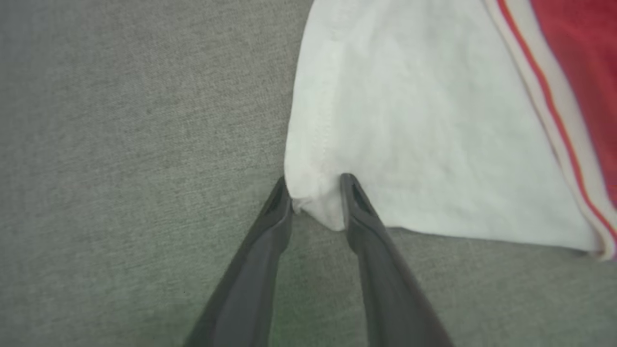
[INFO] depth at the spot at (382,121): 3.9 in
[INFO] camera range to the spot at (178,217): 3.7 in
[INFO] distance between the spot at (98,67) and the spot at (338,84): 4.4 in
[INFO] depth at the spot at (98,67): 4.1 in
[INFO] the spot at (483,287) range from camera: 3.5 in
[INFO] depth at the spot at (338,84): 4.0 in
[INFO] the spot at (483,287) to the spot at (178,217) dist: 4.9 in
